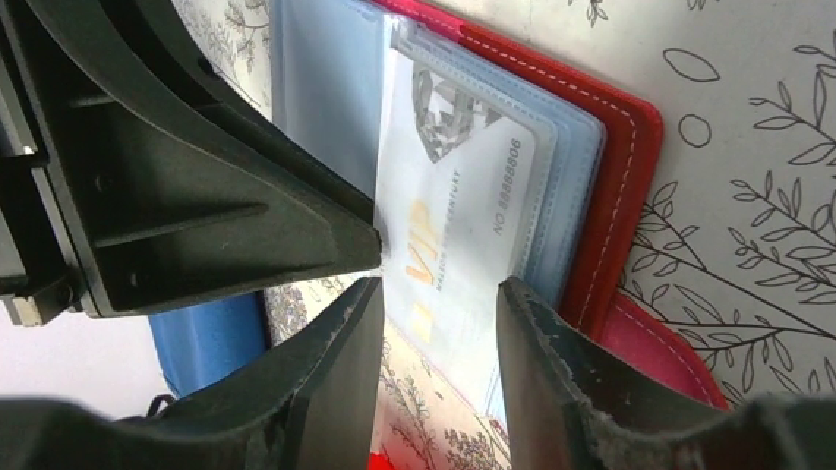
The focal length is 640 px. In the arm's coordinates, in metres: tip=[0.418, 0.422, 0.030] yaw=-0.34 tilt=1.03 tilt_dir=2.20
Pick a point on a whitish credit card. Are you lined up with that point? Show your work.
Whitish credit card: at (460, 217)
Where the gripper would land if lowered straight down: (486, 270)
Gap right in the picture ≈ -0.010 m
Gap up in the picture ≈ 0.011 m
Picture right, in the arm's axes = (cos(yaw), sin(yaw)) = (cos(-0.34), sin(-0.34)) = (0.943, -0.333)
Picture up, in the arm's axes = (-sin(yaw), cos(yaw)) = (0.333, 0.943)
Move = gap right × picture right + gap up × picture up = -0.010 × (0.943, -0.333) + 0.011 × (0.333, 0.943) = (-0.006, 0.014) m
Target = tip + move = (0.418, 0.422) + (-0.006, 0.014) = (0.412, 0.436) m
Length of the move = √((-0.006)² + 0.014²) = 0.015 m
Lined up (within 0.02 m)? 0.015 < 0.02, so yes
